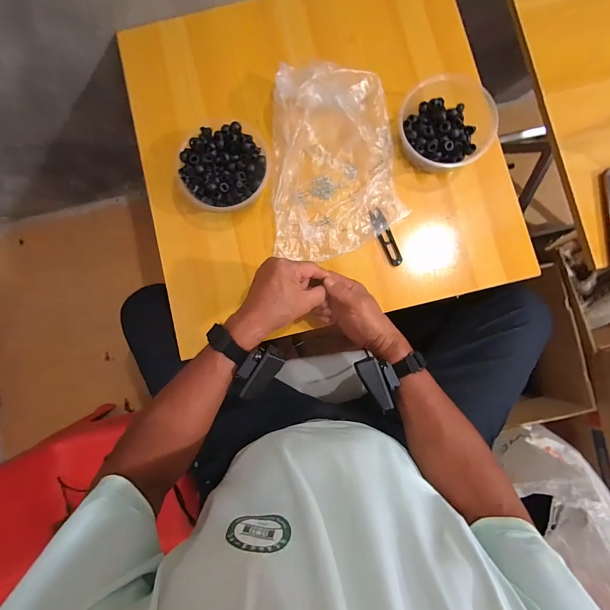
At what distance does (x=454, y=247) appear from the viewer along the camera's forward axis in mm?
510

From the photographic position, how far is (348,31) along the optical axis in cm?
54.0

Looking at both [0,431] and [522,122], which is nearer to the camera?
[522,122]

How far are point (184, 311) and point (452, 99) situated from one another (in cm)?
56.0

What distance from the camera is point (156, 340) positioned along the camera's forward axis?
1.915 feet

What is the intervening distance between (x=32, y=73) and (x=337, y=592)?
3.082ft

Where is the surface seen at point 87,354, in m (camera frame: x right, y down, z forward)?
(-0.685, 0.155, 0.971)

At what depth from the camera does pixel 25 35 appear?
0.527m

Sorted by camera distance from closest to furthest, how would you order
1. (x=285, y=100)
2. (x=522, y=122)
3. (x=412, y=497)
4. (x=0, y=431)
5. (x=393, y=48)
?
(x=412, y=497) → (x=285, y=100) → (x=393, y=48) → (x=522, y=122) → (x=0, y=431)

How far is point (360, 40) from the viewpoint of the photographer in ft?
1.754

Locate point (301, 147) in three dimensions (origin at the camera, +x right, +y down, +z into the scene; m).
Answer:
(-0.005, -0.254, 0.498)

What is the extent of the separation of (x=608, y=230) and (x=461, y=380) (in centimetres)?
33.0

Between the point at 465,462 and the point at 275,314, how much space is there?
0.280 meters

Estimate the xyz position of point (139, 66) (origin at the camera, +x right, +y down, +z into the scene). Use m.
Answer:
(-0.288, -0.416, 0.537)

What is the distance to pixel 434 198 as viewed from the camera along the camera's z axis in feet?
1.691

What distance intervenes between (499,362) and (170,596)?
530mm

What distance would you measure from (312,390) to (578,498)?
1.320 feet

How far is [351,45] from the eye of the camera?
1.760 ft

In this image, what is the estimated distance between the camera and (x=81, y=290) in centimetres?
102.5

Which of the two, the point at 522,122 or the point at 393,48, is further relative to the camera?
the point at 522,122

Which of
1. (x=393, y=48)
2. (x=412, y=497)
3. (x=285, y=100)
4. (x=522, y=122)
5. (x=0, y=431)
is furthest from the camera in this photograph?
(x=0, y=431)

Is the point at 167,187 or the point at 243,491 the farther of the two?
the point at 167,187

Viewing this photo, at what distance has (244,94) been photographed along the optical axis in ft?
1.762
